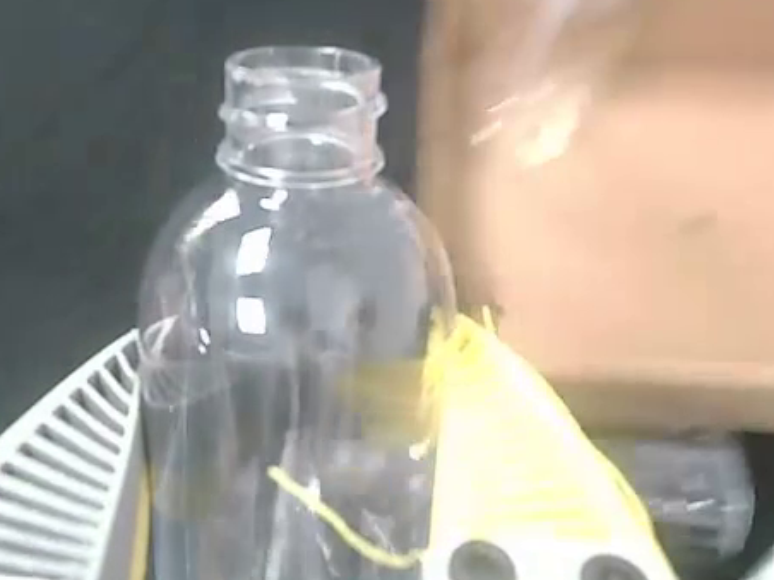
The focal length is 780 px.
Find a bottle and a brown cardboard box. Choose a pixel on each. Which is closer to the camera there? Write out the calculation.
Bottle: at (297, 272), depth ≈ 9.8 cm
Brown cardboard box: at (666, 267), depth ≈ 29.2 cm
Compare the depths: 9.8 < 29.2
Closer to the camera: bottle
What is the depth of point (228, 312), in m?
0.098
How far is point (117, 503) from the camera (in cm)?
8.9
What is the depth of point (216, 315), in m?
0.099
